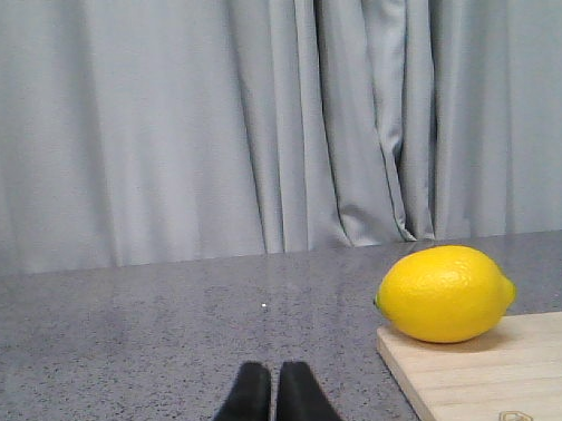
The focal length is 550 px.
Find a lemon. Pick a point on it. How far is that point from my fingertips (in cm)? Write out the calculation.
Where the fingertips would meet: pixel (273, 400), depth ~ 11.6 cm
Lemon: pixel (444, 293), depth ~ 35.6 cm
Forward = object depth - fingertip depth = 35.6 - 11.6 = 24.0 cm
Right of the fingertips ~ 11.0 cm
Down from the fingertips ~ -0.2 cm
Distance = sqrt(forward**2 + right**2 + down**2) = sqrt(24.0**2 + 11.0**2 + (-0.2)**2) = 26.4 cm
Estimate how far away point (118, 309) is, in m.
0.555
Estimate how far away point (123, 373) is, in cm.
41.3
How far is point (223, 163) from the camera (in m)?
0.696
